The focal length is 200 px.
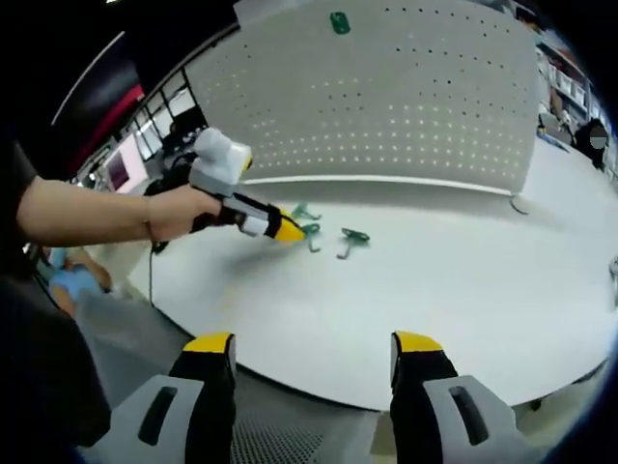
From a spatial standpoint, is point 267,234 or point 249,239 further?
point 249,239

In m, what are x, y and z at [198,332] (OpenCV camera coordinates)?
(-0.172, 0.139, 0.252)

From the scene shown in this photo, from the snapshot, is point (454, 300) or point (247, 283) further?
point (247, 283)

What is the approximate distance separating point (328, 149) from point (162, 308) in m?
0.454

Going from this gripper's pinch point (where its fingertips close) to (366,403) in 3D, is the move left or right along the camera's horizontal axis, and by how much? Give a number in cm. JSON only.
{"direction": "right", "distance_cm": 4.2}

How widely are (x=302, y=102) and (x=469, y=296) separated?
1.328 feet

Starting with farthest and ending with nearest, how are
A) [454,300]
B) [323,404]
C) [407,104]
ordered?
1. [407,104]
2. [454,300]
3. [323,404]

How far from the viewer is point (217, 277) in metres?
0.321

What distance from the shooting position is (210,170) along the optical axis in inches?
8.42

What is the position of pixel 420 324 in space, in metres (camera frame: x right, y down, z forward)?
(0.121, 0.094, 0.192)

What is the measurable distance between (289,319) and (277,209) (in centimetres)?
16.4

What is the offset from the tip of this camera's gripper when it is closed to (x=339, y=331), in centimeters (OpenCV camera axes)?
(1.9, 4.8, 8.7)

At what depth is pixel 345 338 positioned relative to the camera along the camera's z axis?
207 mm

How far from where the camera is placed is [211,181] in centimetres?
21.8

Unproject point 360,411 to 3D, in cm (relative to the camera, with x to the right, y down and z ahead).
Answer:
(4.8, 17.1, 14.7)

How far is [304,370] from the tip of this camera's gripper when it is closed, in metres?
0.110

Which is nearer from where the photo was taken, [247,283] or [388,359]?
[388,359]

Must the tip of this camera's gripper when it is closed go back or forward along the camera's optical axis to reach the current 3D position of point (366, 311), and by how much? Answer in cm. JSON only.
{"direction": "forward", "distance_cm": 9.5}

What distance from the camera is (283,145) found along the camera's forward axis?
1.331 ft

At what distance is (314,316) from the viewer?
23.5 cm

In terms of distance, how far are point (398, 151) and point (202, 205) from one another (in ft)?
1.093

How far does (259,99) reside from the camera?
0.331m

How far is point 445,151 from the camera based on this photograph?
28.4cm

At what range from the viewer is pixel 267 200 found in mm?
441

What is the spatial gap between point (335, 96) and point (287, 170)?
0.214m

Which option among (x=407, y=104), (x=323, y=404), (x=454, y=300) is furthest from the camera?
(x=407, y=104)

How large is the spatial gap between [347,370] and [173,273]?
0.386 metres
